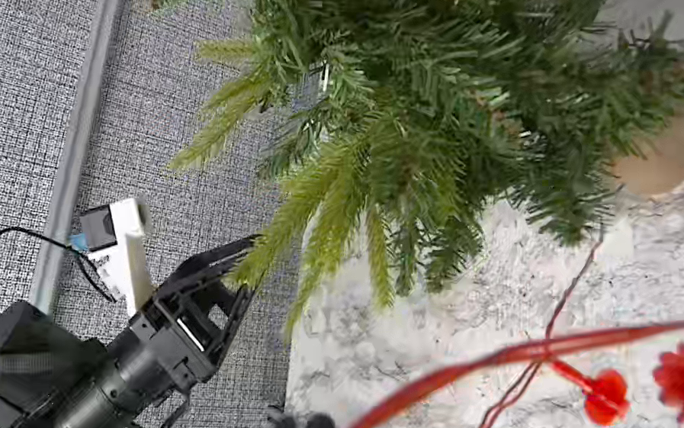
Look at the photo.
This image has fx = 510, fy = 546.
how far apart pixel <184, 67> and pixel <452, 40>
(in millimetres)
approximately 738 millimetres
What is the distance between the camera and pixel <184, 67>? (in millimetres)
approximately 882 millimetres
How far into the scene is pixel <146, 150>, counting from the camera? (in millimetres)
approximately 835 millimetres
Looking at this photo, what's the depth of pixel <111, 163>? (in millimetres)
approximately 803 millimetres
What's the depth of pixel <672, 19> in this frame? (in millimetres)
approximately 424 millimetres
